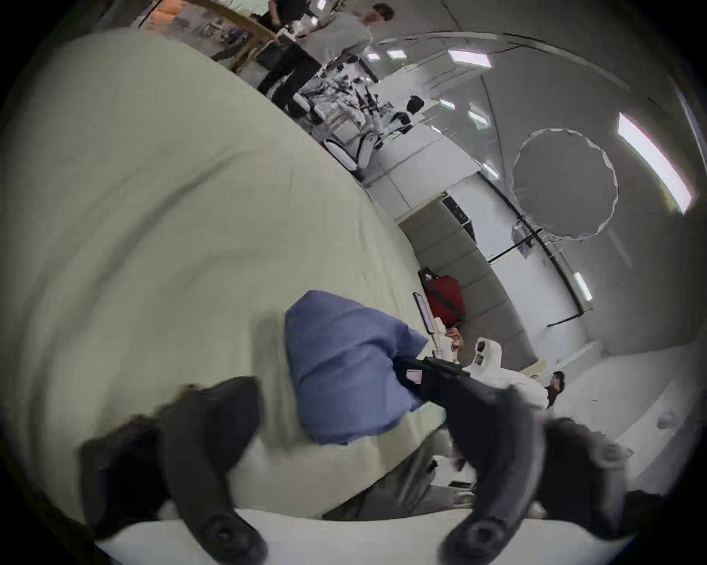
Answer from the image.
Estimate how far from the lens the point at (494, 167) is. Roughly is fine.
The depth is 6078 mm.

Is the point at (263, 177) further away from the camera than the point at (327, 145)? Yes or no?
No.

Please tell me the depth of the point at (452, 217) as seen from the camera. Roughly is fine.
I'd estimate 1124 mm.

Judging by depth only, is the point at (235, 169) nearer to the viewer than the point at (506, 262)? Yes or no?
Yes.

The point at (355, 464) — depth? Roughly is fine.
165 mm from the camera.

